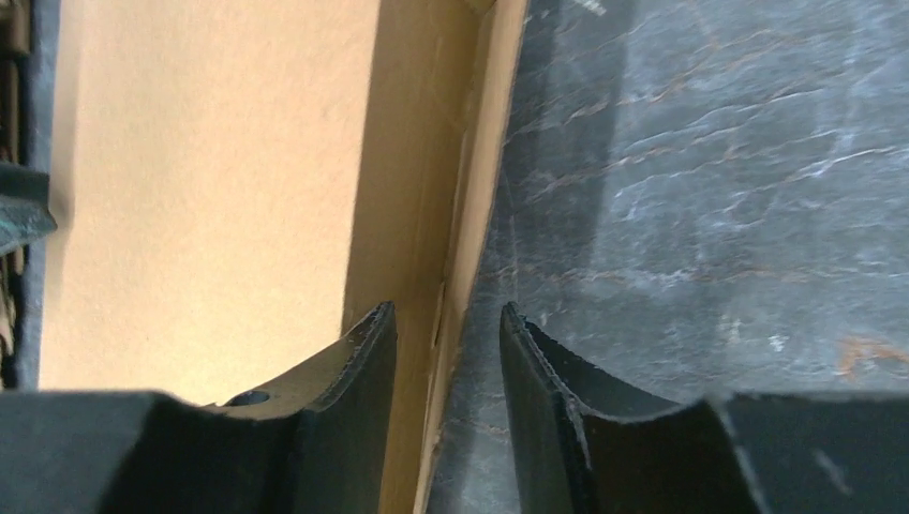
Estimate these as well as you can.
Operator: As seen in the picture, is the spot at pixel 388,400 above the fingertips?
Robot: no
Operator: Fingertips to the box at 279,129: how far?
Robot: 78 millimeters
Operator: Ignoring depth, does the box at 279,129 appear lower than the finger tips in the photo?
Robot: no
